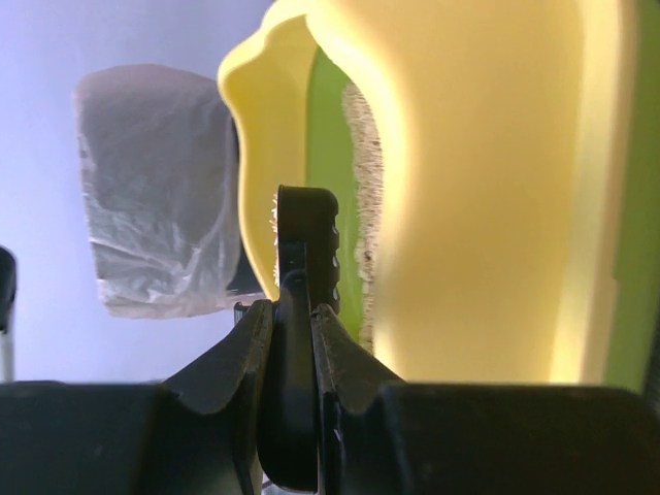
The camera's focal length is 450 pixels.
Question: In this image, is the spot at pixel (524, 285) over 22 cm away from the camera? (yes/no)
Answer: no

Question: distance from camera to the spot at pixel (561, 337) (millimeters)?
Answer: 160 mm

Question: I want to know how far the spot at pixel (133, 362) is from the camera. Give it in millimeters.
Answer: 922 mm

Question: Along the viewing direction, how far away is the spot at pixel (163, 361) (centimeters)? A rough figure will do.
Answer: 95 cm

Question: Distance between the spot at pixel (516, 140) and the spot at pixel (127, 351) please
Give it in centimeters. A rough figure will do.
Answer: 94 cm

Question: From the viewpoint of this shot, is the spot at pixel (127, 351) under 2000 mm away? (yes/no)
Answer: yes

